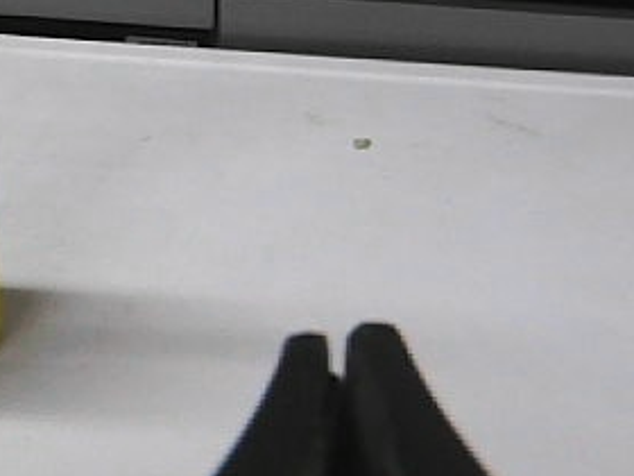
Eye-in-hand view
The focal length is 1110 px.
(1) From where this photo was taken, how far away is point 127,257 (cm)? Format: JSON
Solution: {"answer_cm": 43.4}
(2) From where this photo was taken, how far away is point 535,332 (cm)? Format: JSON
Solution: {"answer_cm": 40.6}
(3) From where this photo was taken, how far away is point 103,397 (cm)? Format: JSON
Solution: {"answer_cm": 36.8}
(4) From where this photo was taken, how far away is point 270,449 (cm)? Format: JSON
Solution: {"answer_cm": 9.0}
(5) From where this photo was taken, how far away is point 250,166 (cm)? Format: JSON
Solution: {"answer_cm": 49.4}
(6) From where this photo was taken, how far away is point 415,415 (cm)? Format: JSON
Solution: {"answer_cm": 9.5}
